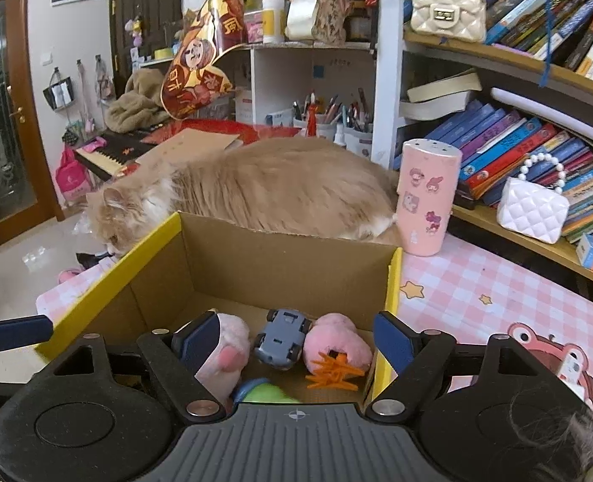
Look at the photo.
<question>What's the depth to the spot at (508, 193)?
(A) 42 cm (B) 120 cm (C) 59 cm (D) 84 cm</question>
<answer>A</answer>
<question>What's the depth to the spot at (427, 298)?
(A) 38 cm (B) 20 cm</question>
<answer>A</answer>
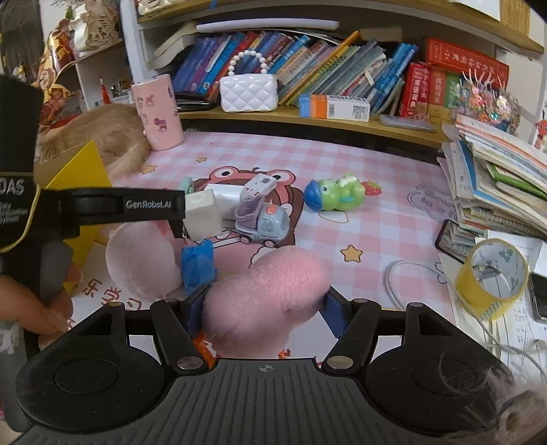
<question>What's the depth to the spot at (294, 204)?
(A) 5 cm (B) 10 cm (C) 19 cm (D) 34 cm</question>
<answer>D</answer>
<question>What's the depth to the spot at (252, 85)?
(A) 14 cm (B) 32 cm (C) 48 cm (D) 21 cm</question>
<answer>C</answer>
